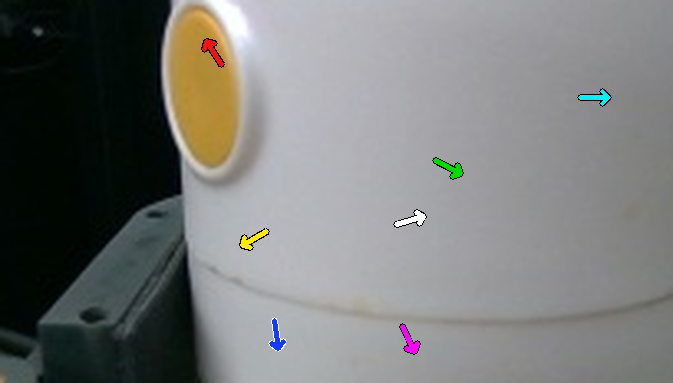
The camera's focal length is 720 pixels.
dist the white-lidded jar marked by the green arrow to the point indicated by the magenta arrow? Roughly 1.6 centimeters in a straight line.
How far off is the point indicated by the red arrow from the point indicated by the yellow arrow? 1.9 centimeters or so.
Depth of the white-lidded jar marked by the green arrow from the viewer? Depth: 5.6 centimeters.
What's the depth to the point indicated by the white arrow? Maybe 5.8 centimeters.
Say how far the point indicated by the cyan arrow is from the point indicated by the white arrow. approx 1.7 centimeters
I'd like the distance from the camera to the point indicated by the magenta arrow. Approximately 6.1 centimeters.
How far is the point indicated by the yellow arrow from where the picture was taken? It's about 6.6 centimeters away.
